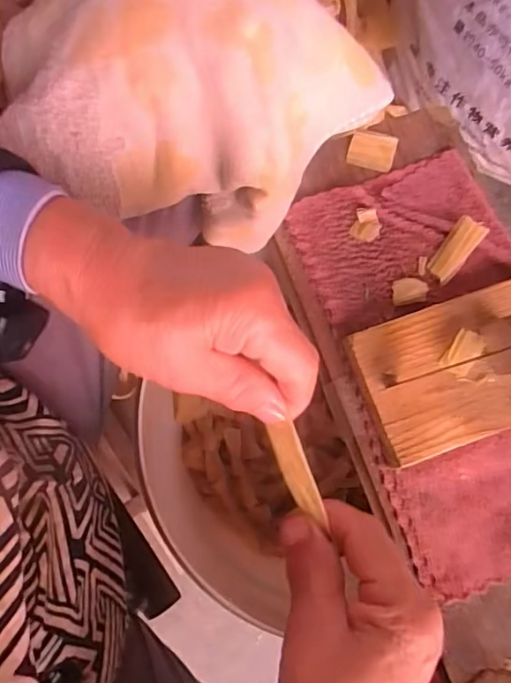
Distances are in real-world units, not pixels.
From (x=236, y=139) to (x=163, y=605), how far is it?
0.376 m

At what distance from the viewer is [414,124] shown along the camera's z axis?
0.402 m

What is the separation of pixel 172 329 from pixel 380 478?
0.198m

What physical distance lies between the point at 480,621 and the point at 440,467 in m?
0.098

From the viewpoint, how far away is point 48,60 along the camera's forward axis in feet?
0.999

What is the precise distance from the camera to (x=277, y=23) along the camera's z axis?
0.960 ft

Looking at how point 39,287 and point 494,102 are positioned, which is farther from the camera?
point 494,102

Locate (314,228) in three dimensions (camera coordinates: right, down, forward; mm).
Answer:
(41, -79, 383)

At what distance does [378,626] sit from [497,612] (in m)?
0.169

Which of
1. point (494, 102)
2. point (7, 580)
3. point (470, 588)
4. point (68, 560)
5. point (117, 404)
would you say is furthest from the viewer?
point (117, 404)

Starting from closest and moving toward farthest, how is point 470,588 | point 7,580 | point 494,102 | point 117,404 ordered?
point 7,580 → point 470,588 → point 494,102 → point 117,404

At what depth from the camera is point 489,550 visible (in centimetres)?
34.5

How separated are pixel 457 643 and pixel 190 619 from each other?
1.243 ft

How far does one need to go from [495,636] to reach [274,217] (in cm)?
30.0

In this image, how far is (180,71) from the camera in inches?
11.02

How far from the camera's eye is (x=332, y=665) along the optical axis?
0.218 m

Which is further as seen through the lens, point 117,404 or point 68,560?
point 117,404

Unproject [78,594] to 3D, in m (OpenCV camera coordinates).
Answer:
(-0.098, 0.140, 0.305)

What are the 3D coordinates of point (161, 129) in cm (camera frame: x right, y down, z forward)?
(-5.1, -11.4, 29.6)

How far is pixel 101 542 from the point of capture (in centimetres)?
34.1

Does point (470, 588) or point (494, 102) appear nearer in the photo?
point (470, 588)

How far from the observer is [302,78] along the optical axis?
319 millimetres

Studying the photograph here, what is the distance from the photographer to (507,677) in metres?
0.339
